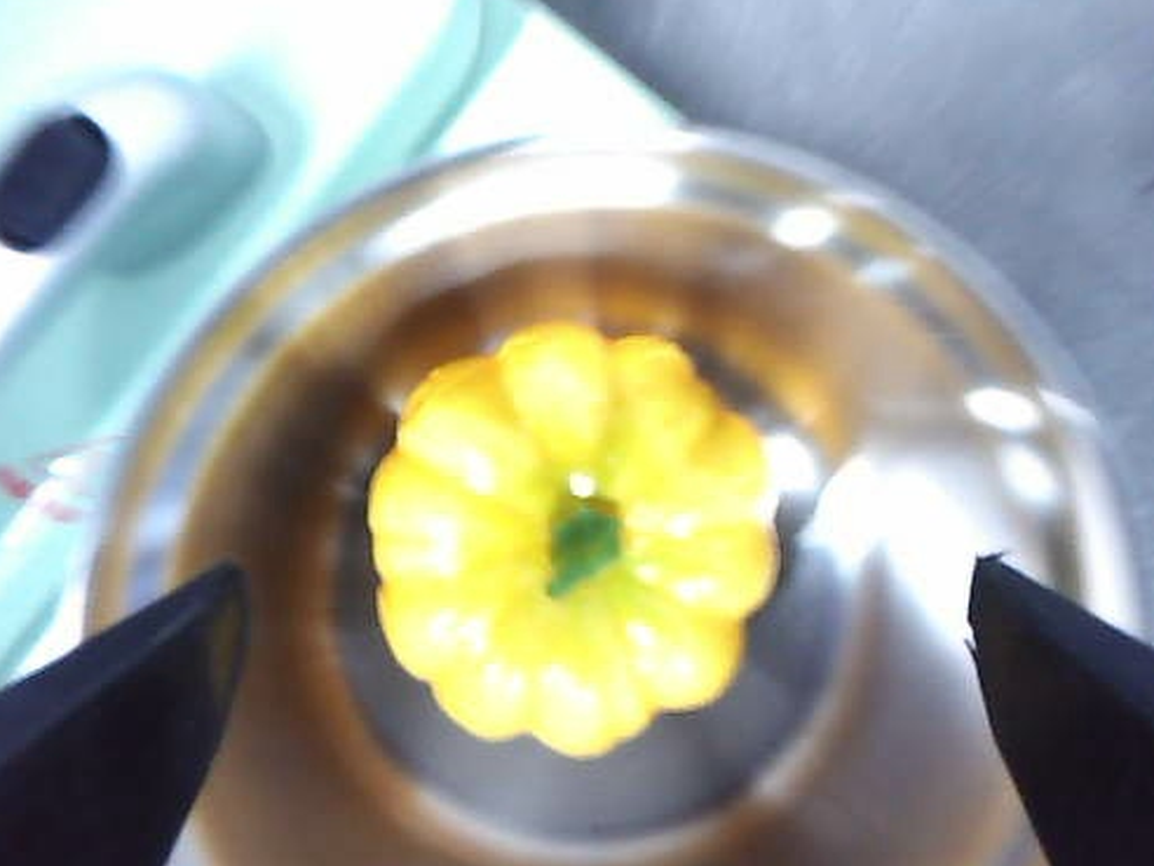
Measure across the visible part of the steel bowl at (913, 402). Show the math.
Physical size ≈ 14.2 cm
Edges: (109, 519), (1119, 519)
Size in the image = 1119 - 109 = 1010 px
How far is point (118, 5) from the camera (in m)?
0.200
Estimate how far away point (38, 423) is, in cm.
19.6
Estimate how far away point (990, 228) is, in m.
0.301
